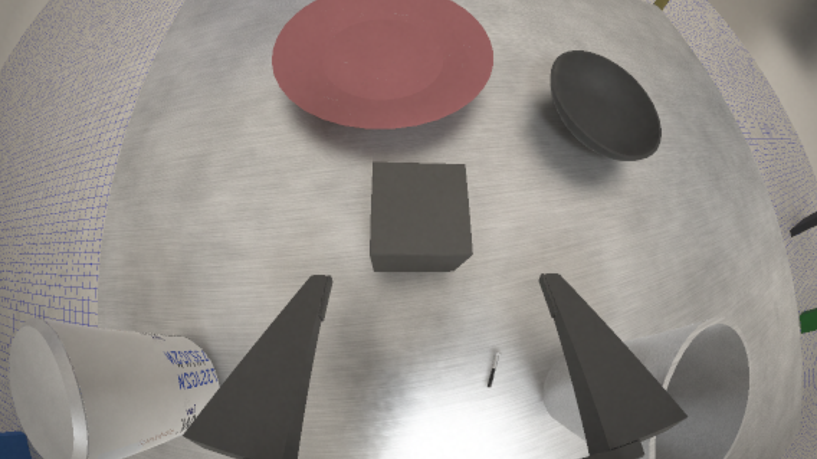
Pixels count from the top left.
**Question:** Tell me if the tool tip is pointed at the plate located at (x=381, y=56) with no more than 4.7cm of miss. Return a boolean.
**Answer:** False

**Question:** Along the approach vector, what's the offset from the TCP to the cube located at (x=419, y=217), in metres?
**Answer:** Roughly 0.045m.

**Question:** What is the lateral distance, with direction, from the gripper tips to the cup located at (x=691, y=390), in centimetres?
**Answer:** 14.0cm right.

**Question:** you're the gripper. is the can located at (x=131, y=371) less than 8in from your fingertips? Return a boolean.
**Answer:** True

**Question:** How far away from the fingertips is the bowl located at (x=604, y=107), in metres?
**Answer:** Roughly 0.258m.

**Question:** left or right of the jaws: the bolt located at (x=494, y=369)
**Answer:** Right.

